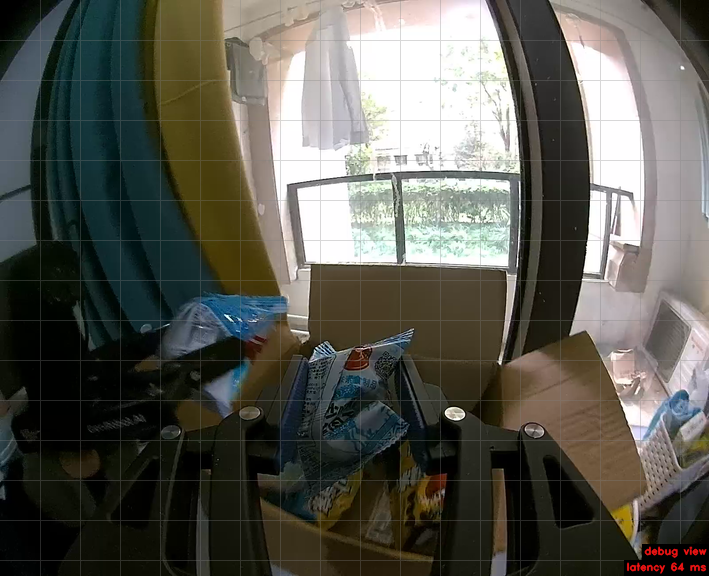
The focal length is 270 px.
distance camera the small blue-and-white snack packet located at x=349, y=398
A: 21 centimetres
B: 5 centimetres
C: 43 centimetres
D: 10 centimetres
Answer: D
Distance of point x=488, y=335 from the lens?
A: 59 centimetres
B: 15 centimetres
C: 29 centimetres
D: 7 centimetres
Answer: C
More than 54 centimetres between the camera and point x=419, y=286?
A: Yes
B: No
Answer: B
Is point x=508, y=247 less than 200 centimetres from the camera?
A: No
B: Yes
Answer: B
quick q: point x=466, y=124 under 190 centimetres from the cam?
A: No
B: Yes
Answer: B
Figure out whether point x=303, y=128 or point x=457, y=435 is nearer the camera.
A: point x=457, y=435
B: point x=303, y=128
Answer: A
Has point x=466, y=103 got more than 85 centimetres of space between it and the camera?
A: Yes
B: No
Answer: A
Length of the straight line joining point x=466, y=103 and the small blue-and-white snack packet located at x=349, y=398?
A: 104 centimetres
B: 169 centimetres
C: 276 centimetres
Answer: B
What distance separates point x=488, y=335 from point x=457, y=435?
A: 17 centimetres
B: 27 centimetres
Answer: B
